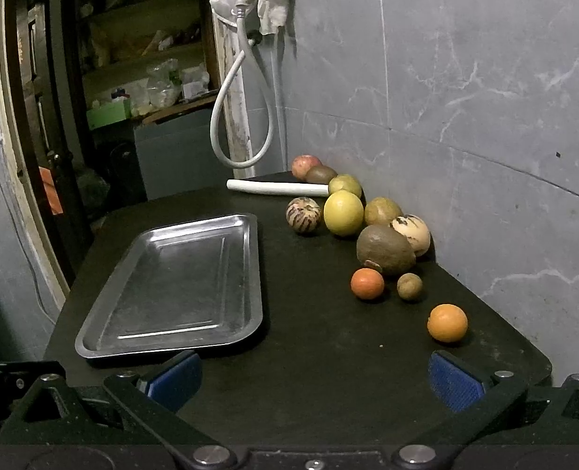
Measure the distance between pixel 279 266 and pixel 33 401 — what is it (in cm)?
37.0

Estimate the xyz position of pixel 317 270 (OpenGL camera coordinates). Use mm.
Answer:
(33, -41, -414)

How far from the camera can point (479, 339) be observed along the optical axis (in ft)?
0.90

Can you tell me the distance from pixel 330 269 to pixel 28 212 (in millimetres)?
1010

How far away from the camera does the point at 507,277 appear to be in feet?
0.95

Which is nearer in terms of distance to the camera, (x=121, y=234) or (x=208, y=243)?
(x=208, y=243)

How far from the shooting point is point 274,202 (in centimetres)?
62.8

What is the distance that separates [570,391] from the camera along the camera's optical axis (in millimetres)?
64

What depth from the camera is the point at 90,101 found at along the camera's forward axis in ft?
6.16

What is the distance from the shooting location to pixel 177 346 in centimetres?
29.9

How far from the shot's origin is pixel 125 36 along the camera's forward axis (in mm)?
1789

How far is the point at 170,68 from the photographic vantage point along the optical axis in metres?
1.96

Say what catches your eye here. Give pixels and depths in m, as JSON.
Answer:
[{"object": "white tube", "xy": [276, 188], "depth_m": 0.649}, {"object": "empty steel tray", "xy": [180, 284], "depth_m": 0.421}, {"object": "large brown fruit", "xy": [385, 249], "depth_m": 0.359}, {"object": "small brown fruit", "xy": [408, 286], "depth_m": 0.330}, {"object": "hose", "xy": [267, 117], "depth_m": 0.986}, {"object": "red apple", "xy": [305, 167], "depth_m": 0.691}]

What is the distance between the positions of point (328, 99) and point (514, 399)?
631mm

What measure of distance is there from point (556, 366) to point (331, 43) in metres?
0.58

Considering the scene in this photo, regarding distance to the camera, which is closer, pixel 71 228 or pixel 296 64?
pixel 296 64

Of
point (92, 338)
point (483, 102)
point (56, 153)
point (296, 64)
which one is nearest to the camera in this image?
point (483, 102)

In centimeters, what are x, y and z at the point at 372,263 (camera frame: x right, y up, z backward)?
(8.8, -3.0, -36.9)
